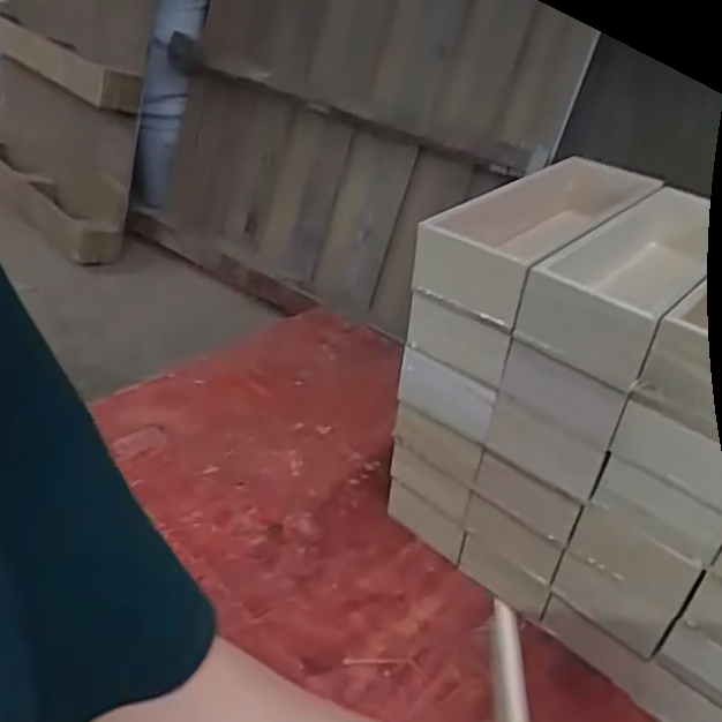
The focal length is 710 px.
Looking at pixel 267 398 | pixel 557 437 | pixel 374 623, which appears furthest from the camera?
pixel 267 398

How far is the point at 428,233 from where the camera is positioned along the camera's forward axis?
0.589 m

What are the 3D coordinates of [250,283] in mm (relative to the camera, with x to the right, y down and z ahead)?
(-316, -223, 2052)

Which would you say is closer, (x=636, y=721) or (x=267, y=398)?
(x=636, y=721)

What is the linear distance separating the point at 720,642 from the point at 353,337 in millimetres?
690

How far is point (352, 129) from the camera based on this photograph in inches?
68.90

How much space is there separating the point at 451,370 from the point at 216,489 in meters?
0.351

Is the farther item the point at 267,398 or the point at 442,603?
the point at 267,398

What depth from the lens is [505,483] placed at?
26.11 inches

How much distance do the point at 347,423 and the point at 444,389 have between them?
32.2 cm

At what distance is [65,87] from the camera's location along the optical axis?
2.185 meters

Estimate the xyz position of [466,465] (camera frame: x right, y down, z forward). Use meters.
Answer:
(0.102, 0.101, 0.690)

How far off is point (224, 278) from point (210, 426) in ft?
3.986

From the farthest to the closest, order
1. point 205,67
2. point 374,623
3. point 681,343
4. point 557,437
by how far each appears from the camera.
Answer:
point 205,67 → point 374,623 → point 557,437 → point 681,343

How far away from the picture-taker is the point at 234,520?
0.806 meters

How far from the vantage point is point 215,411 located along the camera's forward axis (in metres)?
0.959

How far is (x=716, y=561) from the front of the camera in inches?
21.53

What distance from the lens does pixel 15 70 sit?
245.7 centimetres

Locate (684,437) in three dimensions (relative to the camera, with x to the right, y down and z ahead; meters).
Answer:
(0.237, 0.056, 0.524)

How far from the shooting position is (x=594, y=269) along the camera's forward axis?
63.0 centimetres

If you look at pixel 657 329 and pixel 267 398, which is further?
pixel 267 398

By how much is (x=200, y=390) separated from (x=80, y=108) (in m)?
1.478

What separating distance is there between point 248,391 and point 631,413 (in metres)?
0.596
